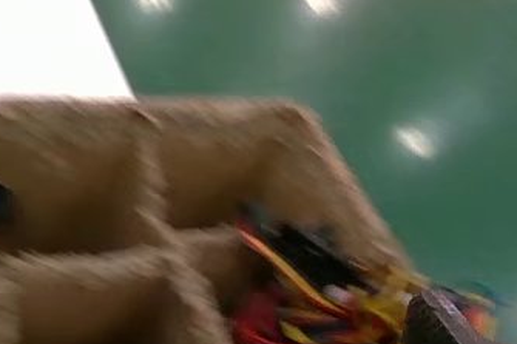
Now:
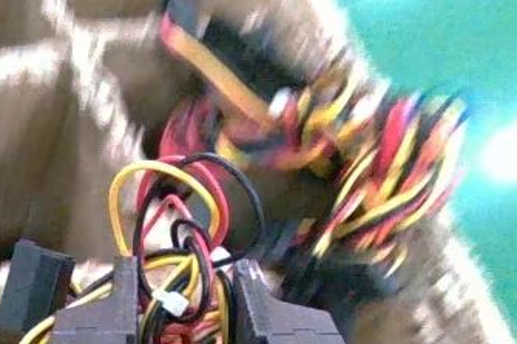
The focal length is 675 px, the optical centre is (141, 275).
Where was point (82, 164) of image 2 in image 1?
[177, 340]
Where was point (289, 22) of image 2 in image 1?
[339, 223]
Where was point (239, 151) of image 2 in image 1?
[309, 331]
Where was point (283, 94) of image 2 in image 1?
[342, 286]
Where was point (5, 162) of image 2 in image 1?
[110, 337]
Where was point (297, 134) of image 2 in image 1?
[356, 318]
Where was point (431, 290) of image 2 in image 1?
out of view
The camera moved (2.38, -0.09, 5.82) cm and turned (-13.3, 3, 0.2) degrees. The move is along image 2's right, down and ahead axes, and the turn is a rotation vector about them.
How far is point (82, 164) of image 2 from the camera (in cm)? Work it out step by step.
Match in image 1: (177, 340)
Lens distortion: small
Corrected for the turn = (177, 340) rotated by (13.3, -3, -0.2) degrees = (142, 182)
Parallax in x = 142 - 82 = 60 px
Pixels from centre = 142 - 141 = 1 px
Depth = (focal length * move right - pixels from centre * move ahead) / parallax = (675 * 2.38 - 1 * 5.82) / 60 = (1606.5 - 5.82) / 60 = 1600.68 / 60 = 26.7 cm
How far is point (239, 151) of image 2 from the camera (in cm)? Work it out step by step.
Match in image 1: (309, 331)
Lens distortion: small
Corrected for the turn = (309, 331) rotated by (13.3, -3, -0.2) degrees = (273, 173)
Parallax in x = 273 - 239 = 34 px
Pixels from centre = 273 - 141 = 132 px
Depth = (focal length * move right - pixels from centre * move ahead) / parallax = (675 * 2.38 - 132 * 5.82) / 34 = (1606.5 - 768.24) / 34 = 838.26 / 34 = 24.7 cm
